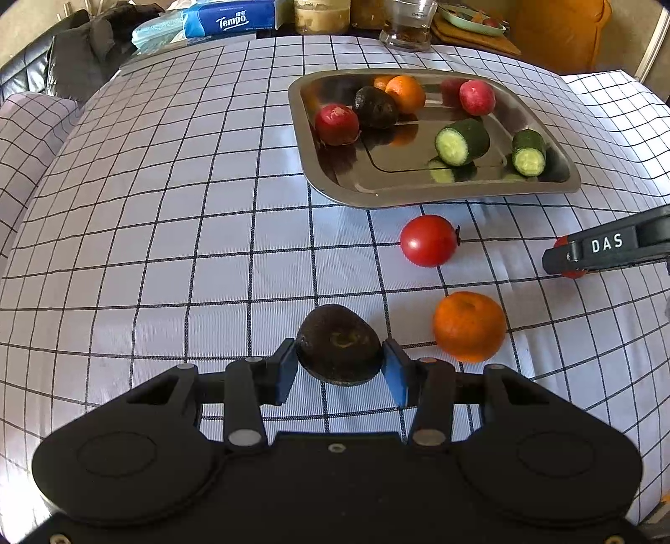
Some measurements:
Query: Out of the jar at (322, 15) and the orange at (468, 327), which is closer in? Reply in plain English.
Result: In the depth comparison of the jar at (322, 15) and the orange at (468, 327), the closer one is the orange.
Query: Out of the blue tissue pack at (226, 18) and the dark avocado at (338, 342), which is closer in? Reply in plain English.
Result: In the depth comparison of the blue tissue pack at (226, 18) and the dark avocado at (338, 342), the closer one is the dark avocado.
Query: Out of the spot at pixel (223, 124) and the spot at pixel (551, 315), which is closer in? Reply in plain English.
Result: In the depth comparison of the spot at pixel (223, 124) and the spot at pixel (551, 315), the closer one is the spot at pixel (551, 315).
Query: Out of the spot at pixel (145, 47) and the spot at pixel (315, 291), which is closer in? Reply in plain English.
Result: In the depth comparison of the spot at pixel (145, 47) and the spot at pixel (315, 291), the closer one is the spot at pixel (315, 291).
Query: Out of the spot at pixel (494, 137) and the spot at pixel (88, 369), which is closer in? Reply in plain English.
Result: In the depth comparison of the spot at pixel (494, 137) and the spot at pixel (88, 369), the closer one is the spot at pixel (88, 369).
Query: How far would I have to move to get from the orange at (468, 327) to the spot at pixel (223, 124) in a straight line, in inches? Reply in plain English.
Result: The 3D distance between the orange at (468, 327) and the spot at pixel (223, 124) comes to 11.0 in.
